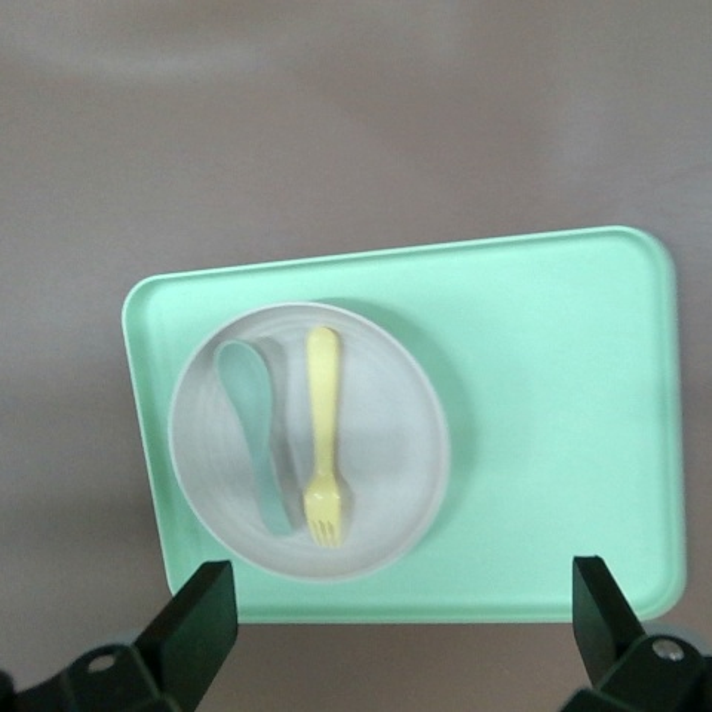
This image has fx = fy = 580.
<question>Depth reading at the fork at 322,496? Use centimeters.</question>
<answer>40.6</answer>
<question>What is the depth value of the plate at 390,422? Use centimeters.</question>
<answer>40.0</answer>
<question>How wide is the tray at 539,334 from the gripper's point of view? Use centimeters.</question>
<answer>27.2</answer>
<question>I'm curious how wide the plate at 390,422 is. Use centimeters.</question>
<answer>19.6</answer>
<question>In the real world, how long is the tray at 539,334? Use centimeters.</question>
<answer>38.1</answer>
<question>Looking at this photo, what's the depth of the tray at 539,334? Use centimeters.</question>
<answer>37.9</answer>
